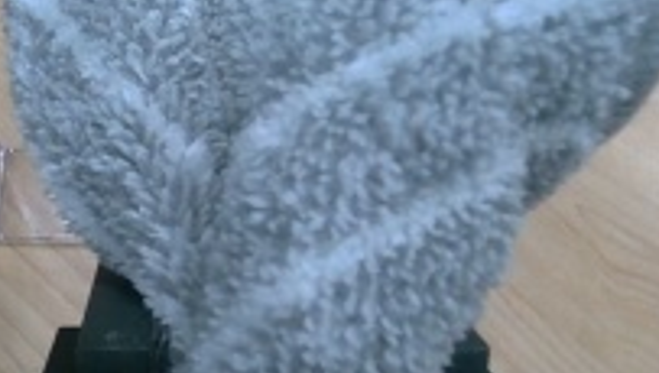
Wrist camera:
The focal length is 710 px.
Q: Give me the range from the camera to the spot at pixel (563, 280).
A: 27.1 centimeters.
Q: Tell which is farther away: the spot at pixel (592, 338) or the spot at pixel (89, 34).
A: The spot at pixel (592, 338).
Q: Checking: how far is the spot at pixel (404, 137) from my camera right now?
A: 7.5 centimeters.
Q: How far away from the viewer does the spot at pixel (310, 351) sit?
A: 7.2 centimeters.
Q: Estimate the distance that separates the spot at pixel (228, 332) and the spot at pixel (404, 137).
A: 2.7 centimeters.
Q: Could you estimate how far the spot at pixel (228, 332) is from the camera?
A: 7.3 centimeters.
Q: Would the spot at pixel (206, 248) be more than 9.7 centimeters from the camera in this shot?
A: No.
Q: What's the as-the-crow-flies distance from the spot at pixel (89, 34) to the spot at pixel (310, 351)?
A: 4.4 centimeters.
